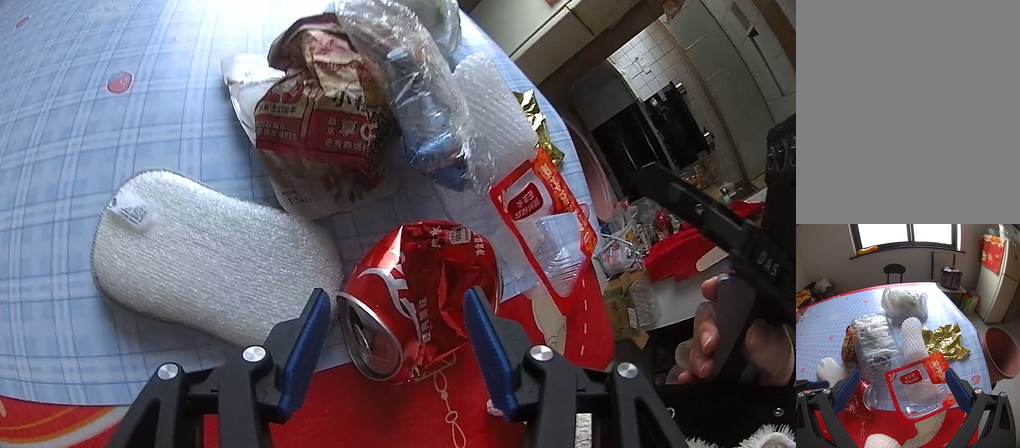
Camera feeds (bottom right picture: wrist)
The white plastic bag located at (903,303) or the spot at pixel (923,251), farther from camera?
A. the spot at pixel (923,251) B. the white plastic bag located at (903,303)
A. the spot at pixel (923,251)
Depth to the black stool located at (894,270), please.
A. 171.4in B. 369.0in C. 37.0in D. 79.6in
C. 37.0in
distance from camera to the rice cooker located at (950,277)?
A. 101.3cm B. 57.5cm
A. 101.3cm
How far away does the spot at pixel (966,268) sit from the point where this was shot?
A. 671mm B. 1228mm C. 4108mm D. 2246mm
B. 1228mm
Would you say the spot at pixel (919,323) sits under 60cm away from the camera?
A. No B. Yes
B. Yes
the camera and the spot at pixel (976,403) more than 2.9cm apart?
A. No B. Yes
B. Yes
